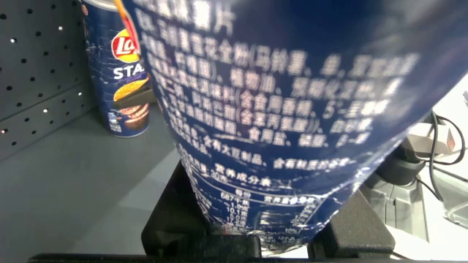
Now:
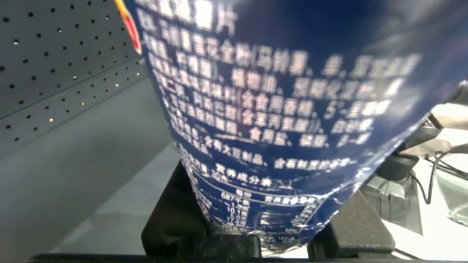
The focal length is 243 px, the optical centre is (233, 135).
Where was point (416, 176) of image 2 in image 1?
[421, 179]
